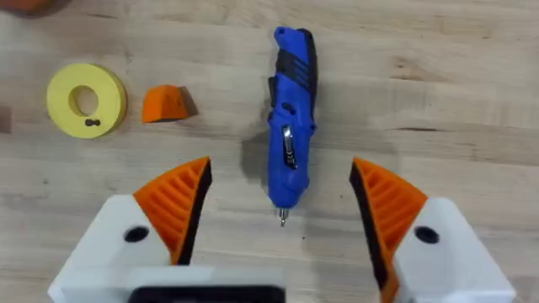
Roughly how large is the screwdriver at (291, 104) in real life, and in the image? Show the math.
Real span ~ 20.4 cm
Endpoints: (288, 210), (294, 29)
Apparent span = sqrt((294 - 288)**2 + (210 - 29)**2) = 181 px
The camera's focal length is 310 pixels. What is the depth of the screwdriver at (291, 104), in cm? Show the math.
Depth = focal length * real span / apparent span = 310 * 20.4 / 181 = 34.9 cm
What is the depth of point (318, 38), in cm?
37.2
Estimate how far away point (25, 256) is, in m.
0.406
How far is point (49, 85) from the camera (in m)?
0.366
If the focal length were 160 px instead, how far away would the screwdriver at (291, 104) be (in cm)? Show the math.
Depth = focal length * real span / apparent span = 160 * 20.4 / 181 = 18.0 cm
